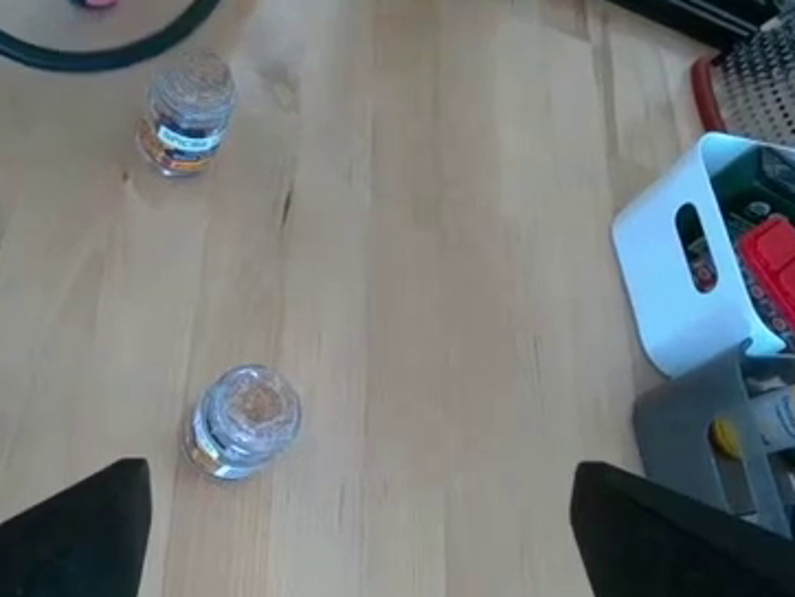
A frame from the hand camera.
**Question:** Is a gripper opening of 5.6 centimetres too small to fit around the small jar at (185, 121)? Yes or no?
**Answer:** no

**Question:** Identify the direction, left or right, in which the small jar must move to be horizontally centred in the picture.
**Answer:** right

